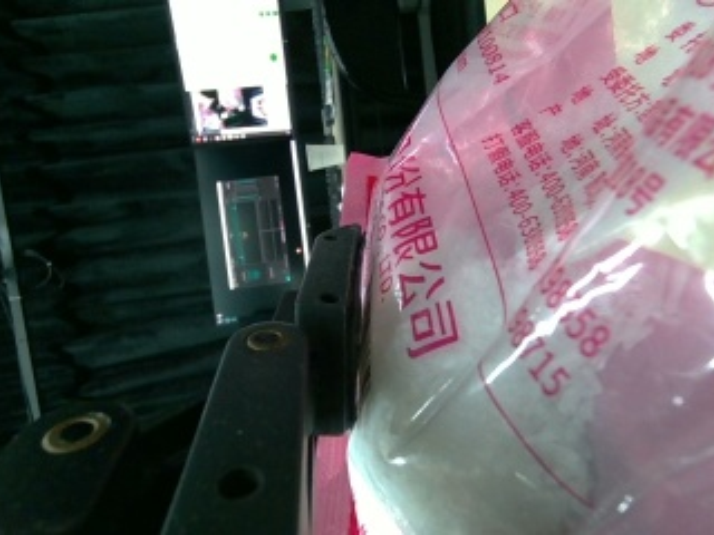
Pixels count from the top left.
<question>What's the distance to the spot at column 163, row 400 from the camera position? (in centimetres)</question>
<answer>Roughly 226.7 centimetres.</answer>
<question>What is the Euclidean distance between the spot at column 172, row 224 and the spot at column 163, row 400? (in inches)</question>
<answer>About 31.9 inches, straight-line.</answer>
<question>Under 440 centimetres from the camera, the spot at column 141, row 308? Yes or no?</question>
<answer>Yes</answer>
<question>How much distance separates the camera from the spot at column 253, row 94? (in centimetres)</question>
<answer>I'd estimate 179.1 centimetres.</answer>
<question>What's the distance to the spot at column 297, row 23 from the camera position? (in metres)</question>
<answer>I'd estimate 1.815 metres.</answer>
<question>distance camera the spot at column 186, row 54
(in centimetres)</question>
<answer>I'd estimate 178.0 centimetres.</answer>
